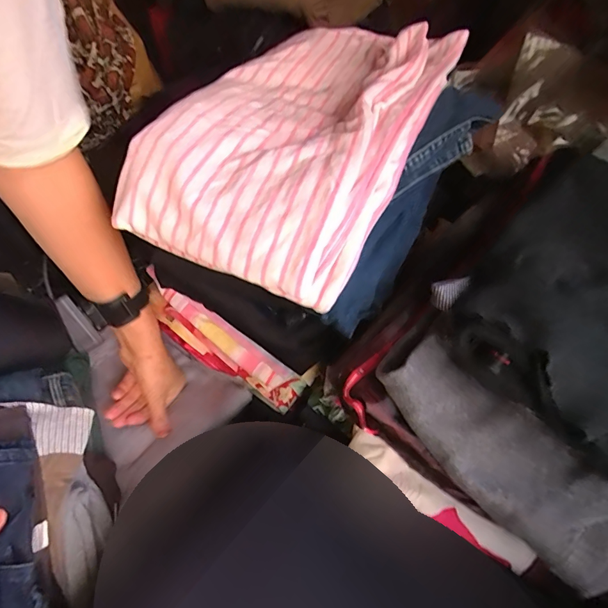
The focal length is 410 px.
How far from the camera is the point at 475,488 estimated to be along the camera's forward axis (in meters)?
0.345

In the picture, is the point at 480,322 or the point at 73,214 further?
the point at 73,214

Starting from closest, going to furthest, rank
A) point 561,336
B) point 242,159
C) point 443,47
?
point 561,336
point 242,159
point 443,47

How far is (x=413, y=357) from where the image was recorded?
349mm

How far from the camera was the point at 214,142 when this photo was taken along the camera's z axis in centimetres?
38.2

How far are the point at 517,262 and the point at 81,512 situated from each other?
0.513m

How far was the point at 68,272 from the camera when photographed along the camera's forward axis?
446mm

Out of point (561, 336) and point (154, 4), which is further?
point (154, 4)

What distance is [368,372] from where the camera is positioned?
1.241ft

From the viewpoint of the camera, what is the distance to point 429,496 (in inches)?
16.10

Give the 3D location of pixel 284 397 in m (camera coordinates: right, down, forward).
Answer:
(-0.026, 0.124, 0.542)

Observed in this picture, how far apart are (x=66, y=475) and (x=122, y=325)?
0.177 meters

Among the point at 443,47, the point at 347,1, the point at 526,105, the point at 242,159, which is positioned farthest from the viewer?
the point at 347,1

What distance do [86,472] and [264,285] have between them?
34.8 cm

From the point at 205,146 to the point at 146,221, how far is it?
0.087 meters

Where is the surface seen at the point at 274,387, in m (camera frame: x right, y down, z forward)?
(-0.039, 0.109, 0.536)

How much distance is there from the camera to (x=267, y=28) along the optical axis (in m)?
0.737

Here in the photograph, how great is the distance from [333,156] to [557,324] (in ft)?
0.756

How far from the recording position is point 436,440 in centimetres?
34.5

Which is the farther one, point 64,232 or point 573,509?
point 64,232

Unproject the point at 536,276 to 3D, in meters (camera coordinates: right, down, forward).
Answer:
(0.201, -0.024, 0.356)

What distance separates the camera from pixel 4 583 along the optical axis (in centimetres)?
39.3

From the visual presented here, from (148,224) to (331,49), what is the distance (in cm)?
31.8
